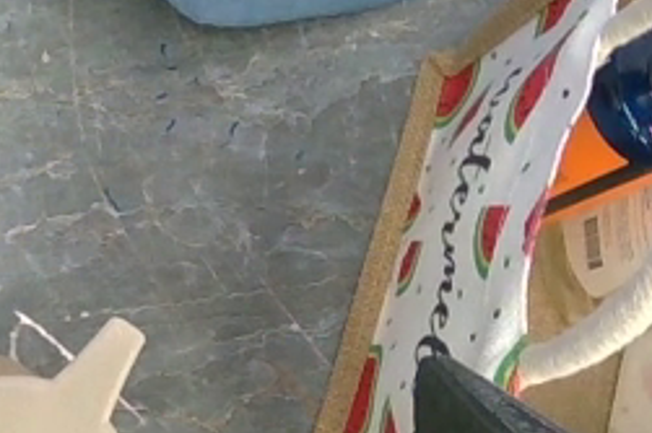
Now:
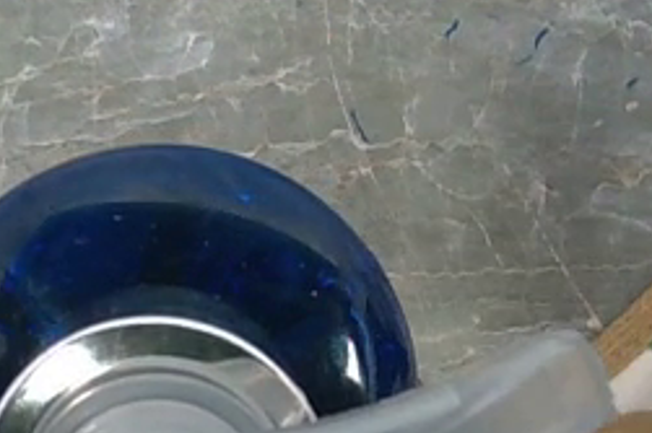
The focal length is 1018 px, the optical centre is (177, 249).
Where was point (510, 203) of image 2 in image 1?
[226, 246]
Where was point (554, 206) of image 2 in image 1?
[257, 246]
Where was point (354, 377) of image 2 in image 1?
moved
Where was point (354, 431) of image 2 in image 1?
moved
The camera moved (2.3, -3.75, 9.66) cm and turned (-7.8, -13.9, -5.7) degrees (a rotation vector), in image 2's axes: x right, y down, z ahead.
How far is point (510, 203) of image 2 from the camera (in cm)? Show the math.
Same point in image 1: (226, 246)
Lens distortion: small
With the camera's turn undone = (226, 246) rotated by (7.8, 13.9, 5.7) degrees = (490, 121)
Parallax in y = 121 - 203 = -82 px
Pixels from centre = 121 - 249 = -128 px
Depth = (focal length * move down - pixels from centre * move ahead) / parallax = (1018 * (-3.75) - (-128) * 9.66) / (-82) = (-3817.5 - (-1236.48)) / (-82) = -2581.02 / (-82) = 31.5 cm
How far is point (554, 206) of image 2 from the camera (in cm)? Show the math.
Same point in image 1: (257, 246)
Lens distortion: small
With the camera's turn undone = (257, 246) rotated by (7.8, 13.9, 5.7) degrees = (525, 124)
Parallax in y = 124 - 206 = -82 px
Pixels from centre = 124 - 249 = -125 px
Depth = (focal length * move down - pixels from centre * move ahead) / parallax = (1018 * (-3.75) - (-125) * 9.66) / (-82) = (-3817.5 - (-1207.5)) / (-82) = -2610 / (-82) = 31.8 cm
